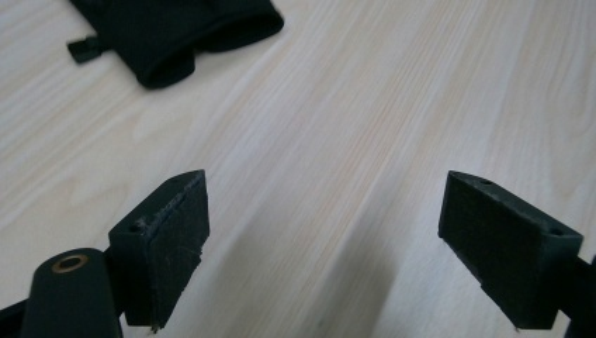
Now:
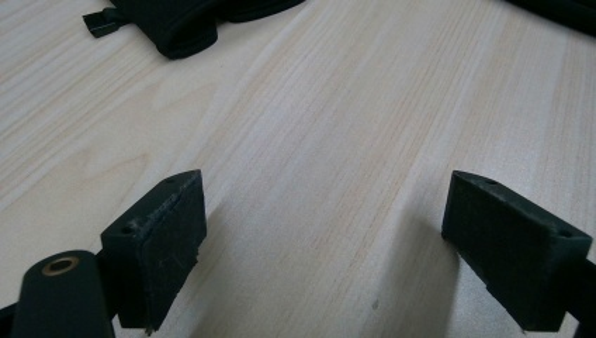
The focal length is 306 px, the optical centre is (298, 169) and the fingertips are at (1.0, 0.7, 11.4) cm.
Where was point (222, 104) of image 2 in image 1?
[198, 136]
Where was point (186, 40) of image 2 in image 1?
[165, 72]
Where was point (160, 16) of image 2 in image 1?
[142, 50]
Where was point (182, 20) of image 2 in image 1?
[161, 56]
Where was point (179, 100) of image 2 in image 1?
[157, 131]
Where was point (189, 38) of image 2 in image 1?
[167, 70]
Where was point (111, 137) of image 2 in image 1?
[95, 166]
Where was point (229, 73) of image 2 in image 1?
[205, 106]
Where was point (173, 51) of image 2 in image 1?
[153, 83]
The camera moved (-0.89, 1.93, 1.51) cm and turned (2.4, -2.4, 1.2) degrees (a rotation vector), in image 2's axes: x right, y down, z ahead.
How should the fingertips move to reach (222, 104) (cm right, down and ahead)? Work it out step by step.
In image 1: (198, 136)
Lens distortion: small
Corrected for the turn = (198, 136) rotated by (-2.4, 2.4, -1.2) degrees = (212, 151)
Disparity in y = 151 - 104 = 47 px
Pixels from centre = 151 - 169 = -18 px
Depth = (focal length * move down - pixels from centre * move ahead) / disparity = (306 * 1.93 - (-18) * 1.51) / 47 = (590.58 - (-27.18)) / 47 = 617.76 / 47 = 13.1 cm
Right of the camera = (x - centre x) * depth / focal length = (222 - 298) * 13.1 / 306 = -3.3 cm
Down from the camera = (y - centre y) * depth / focal length = (104 - 169) * 13.1 / 306 = -2.8 cm
From the fingertips = (right, down, depth) - fingertips = (-3.3, -2.8, 13.1) - (1.0, 0.7, 11.4) = (-4.3, -3.5, 1.7) cm
Between the fingers? no
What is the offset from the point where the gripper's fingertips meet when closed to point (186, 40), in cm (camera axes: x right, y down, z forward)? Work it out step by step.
In image 1: (165, 72)
Lens distortion: small
Corrected for the turn = (165, 72) rotated by (-2.4, 2.4, -1.2) degrees = (180, 90)
Disparity in y = 90 - 40 = 50 px
Pixels from centre = 90 - 169 = -79 px
Depth = (focal length * move down - pixels from centre * move ahead) / disparity = (306 * 1.93 - (-79) * 1.51) / 50 = (590.58 - (-119.29)) / 50 = 709.87 / 50 = 14.2 cm
Right of the camera = (x - centre x) * depth / focal length = (186 - 298) * 14.2 / 306 = -5.2 cm
Down from the camera = (y - centre y) * depth / focal length = (40 - 169) * 14.2 / 306 = -6.0 cm
From the fingertips = (right, down, depth) - fingertips = (-5.2, -6.0, 14.2) - (1.0, 0.7, 11.4) = (-6.2, -6.7, 2.8) cm
Between the fingers? no
